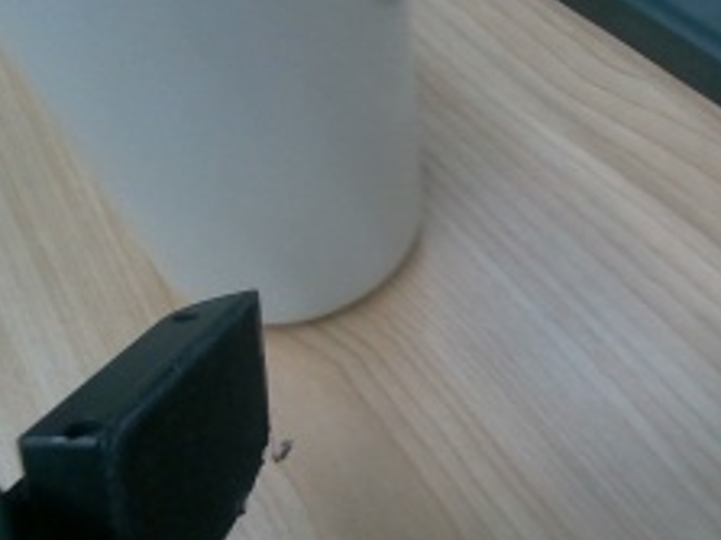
> From where this photo was taken, how far away is pixel (237, 1)? A rough figure will do.
10 centimetres.
> What distance is pixel (143, 399) from the camera at? A rough figure will do.
7 centimetres.
> Which object has the greater depth, pixel (179, 386) or pixel (535, 383)?
Pixel (535, 383).
> Let me know the depth of pixel (354, 69). A rough figure will do.
12 centimetres.
> Can you tell how far pixel (189, 215) is from the camera? A rough figure will do.
14 centimetres.
